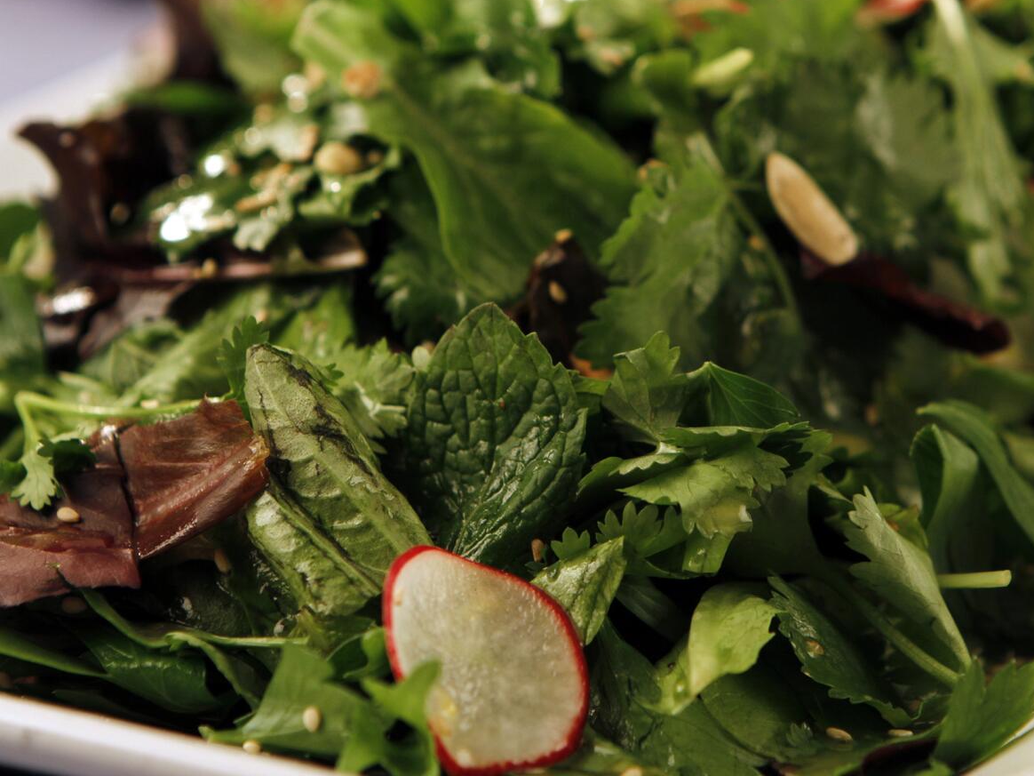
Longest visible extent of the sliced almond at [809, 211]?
0.5 inches
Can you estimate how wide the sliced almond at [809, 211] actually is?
0.2 inches
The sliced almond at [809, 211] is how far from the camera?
7.6 inches
